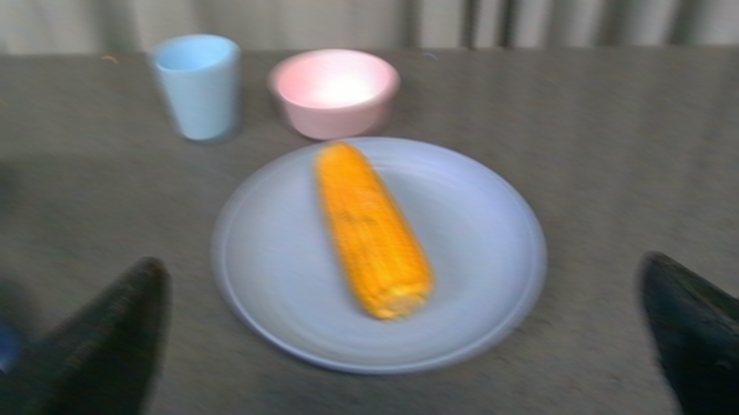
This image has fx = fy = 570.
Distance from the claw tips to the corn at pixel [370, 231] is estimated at 27.6 centimetres.
